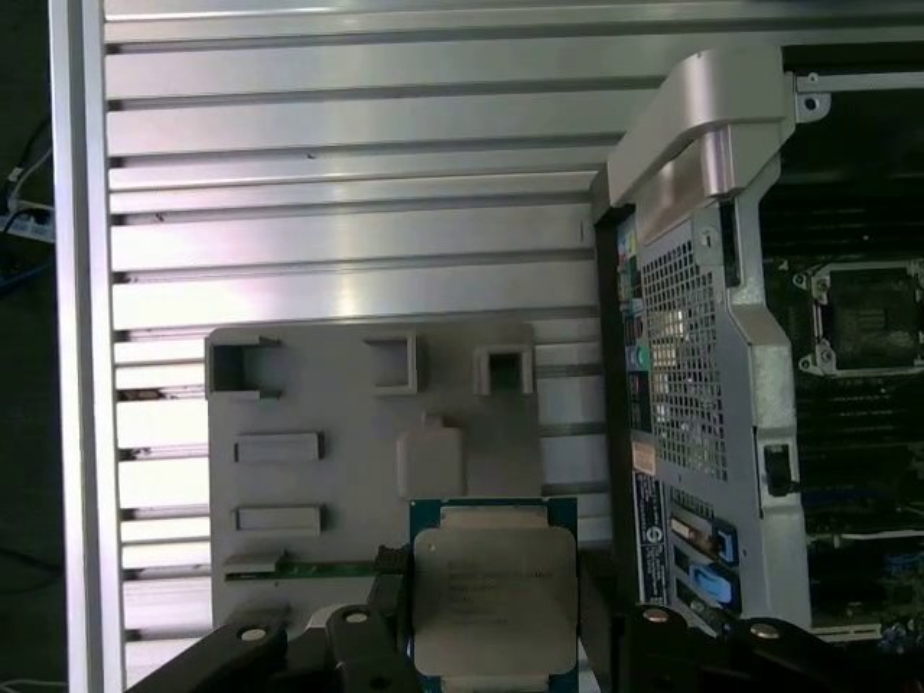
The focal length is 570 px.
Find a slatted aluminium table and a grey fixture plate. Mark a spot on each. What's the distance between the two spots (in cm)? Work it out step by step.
Slatted aluminium table: at (348, 160), depth ≈ 39.1 cm
Grey fixture plate: at (363, 449), depth ≈ 37.7 cm
Offset in the image plane ≈ 19.6 cm
Depth offset = 39.1 - 37.7 = 1.4 cm
Straight-line distance = √(offset in the image plane² + depth offset²) = √(19.6² + 1.4²) = 19.6 cm
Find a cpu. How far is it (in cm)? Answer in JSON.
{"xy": [494, 598], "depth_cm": 14.3}
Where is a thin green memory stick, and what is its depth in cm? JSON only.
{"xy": [305, 568], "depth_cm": 36.4}
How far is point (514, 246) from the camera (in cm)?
39.1
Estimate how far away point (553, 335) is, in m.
0.390
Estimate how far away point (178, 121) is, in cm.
38.8
